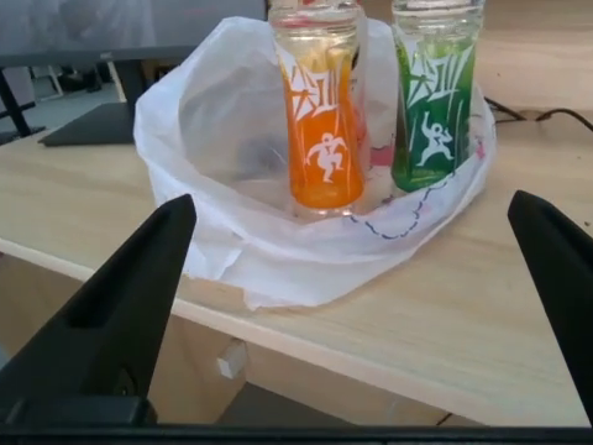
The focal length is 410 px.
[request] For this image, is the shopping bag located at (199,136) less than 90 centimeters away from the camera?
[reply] yep
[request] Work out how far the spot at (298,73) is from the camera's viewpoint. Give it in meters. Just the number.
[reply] 0.30
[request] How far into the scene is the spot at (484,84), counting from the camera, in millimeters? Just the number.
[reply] 578
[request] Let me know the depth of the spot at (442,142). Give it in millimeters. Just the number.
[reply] 325
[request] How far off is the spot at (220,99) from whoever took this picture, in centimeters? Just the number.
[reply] 40
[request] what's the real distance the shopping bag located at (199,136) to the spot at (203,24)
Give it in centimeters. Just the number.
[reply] 28
